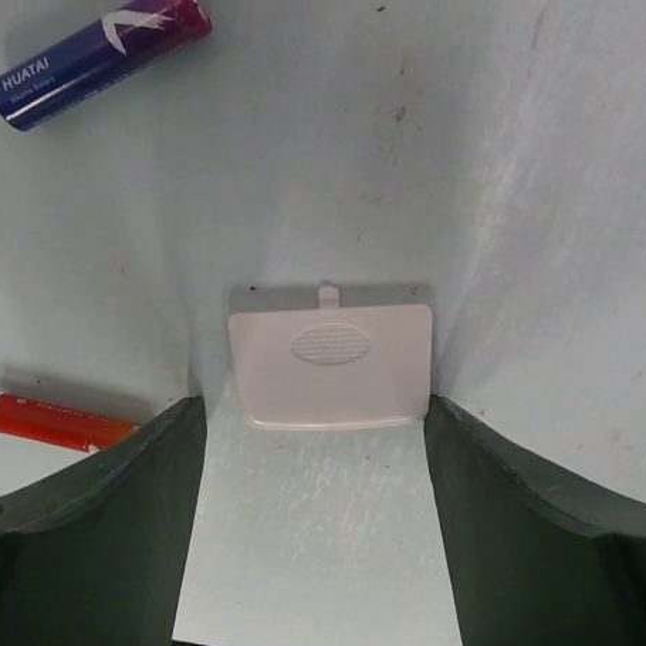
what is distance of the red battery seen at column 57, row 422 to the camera Roughly 14.7 centimeters from the viewpoint.
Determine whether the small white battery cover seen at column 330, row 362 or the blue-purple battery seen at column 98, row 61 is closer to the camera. It's the blue-purple battery.
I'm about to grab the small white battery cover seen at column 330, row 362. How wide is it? I'd estimate 5.1 centimeters.
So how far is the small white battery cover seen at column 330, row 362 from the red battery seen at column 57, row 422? Best guess: 7.4 centimeters.
